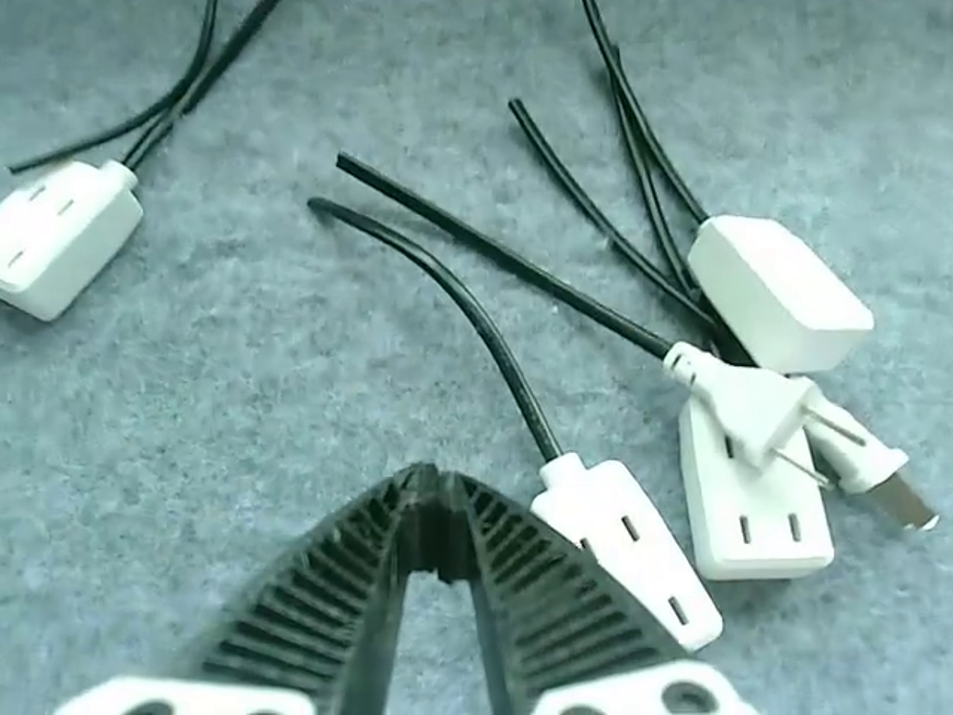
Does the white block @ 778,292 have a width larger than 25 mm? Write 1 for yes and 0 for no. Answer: 1
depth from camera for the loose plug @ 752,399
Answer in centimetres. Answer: 17.1
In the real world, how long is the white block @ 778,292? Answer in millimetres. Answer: 56
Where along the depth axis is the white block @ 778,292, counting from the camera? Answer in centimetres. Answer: 18.2
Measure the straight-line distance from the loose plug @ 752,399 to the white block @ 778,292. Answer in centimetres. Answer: 3.2
